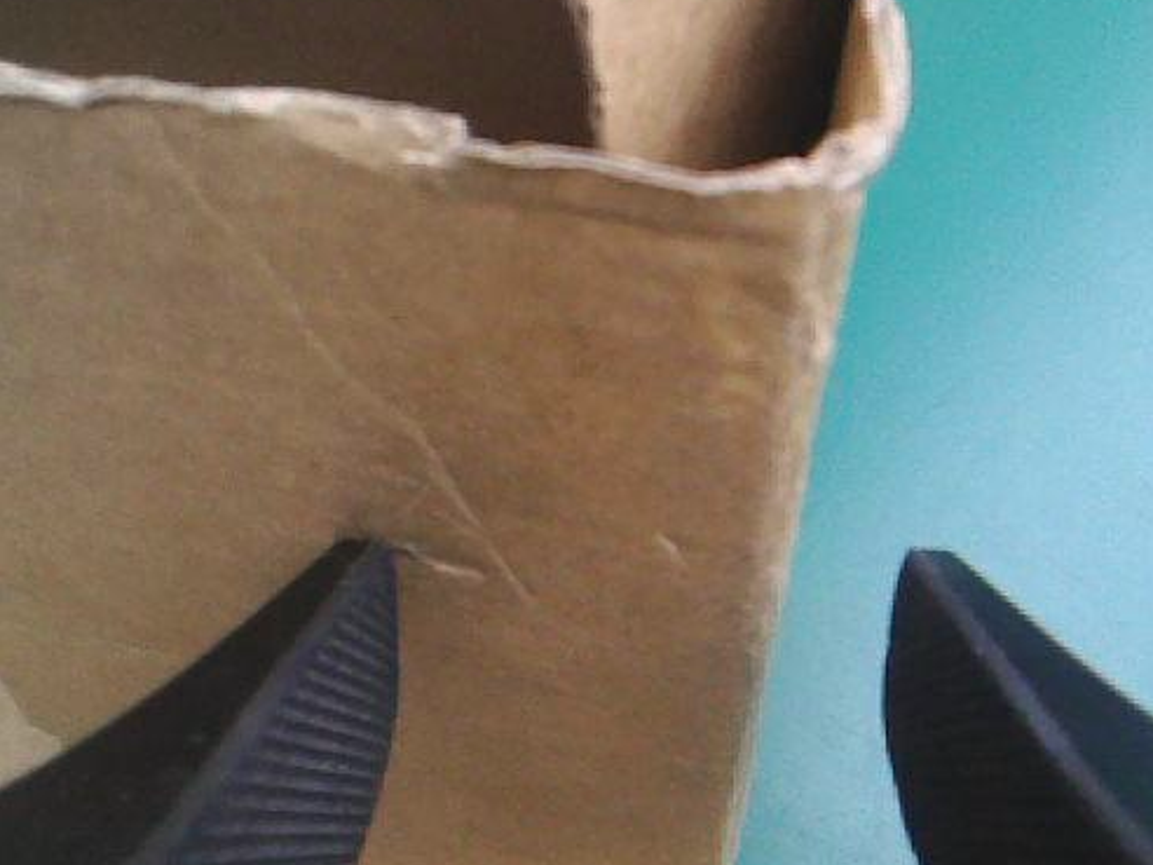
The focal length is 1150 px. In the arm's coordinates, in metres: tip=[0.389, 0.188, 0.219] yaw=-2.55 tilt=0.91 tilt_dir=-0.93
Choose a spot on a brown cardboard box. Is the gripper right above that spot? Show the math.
Brown cardboard box: pixel (214, 331)
Spot straight below the gripper: (643, 627)
Offset right in the picture ~ -0.038 m
Offset up in the picture ~ 0.017 m
Picture right, in the arm's axes = (cos(yaw), sin(yaw)) = (cos(-2.55), sin(-2.55)) = (-0.830, -0.558)
Picture up, in the arm's axes = (-sin(yaw), cos(yaw)) = (0.558, -0.830)
Move = offset right * picture right + offset up * picture up = -0.038 * (-0.830, -0.558) + 0.017 * (0.558, -0.830) = (0.041, 0.007) m
Goal = tip + move = (0.389, 0.188) + (0.041, 0.007) = (0.430, 0.195) m
Distance to move = sqrt(0.041**2 + 0.007**2) = 0.042 m
Lined up (within 0.02 m)? 0.042 >= 0.02, so no
